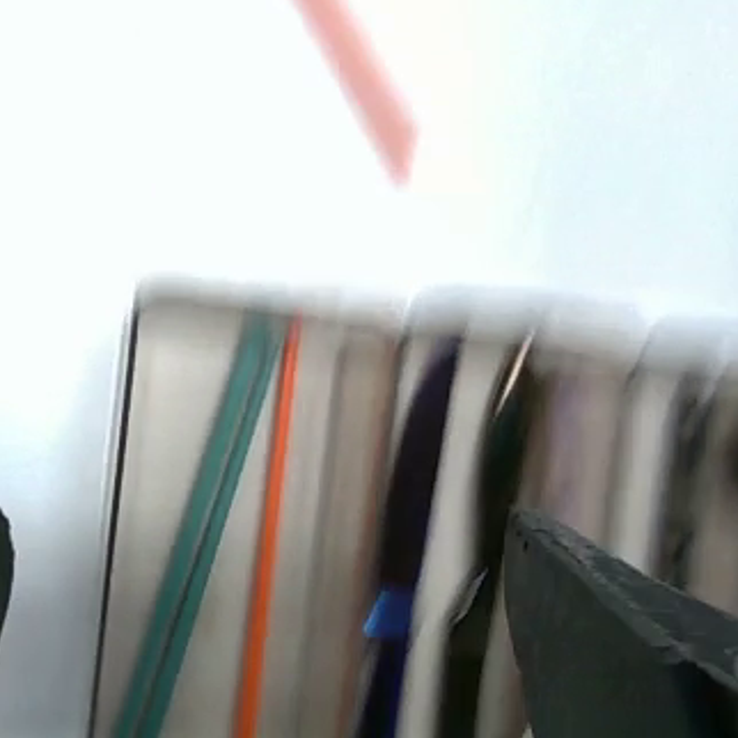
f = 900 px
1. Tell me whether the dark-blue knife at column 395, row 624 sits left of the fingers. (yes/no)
No.
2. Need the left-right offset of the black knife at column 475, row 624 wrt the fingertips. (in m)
Right by 0.078 m.
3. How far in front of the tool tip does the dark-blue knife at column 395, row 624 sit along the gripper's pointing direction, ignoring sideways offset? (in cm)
Approx. 7.5 cm.
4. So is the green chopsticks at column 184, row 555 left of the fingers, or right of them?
Left.
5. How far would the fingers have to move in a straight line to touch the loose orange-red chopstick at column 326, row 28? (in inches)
Approx. 9.1 in.
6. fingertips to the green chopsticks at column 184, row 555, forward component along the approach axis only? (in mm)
Approx. 86 mm.
